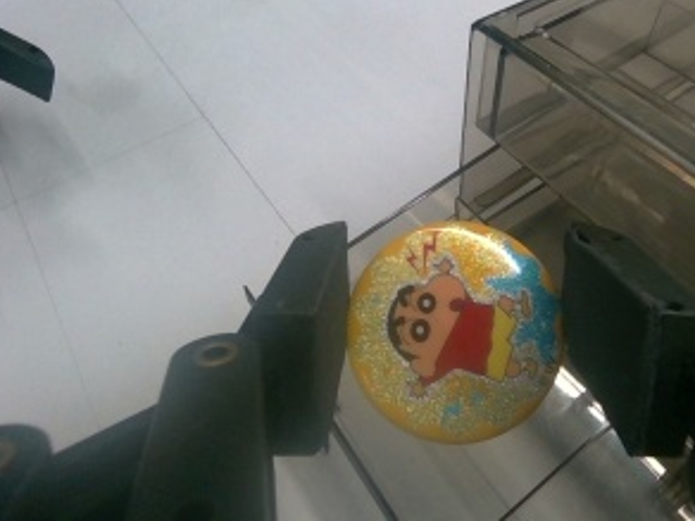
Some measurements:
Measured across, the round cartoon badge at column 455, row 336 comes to 0.04 m.
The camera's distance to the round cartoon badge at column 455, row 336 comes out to 0.08 m.
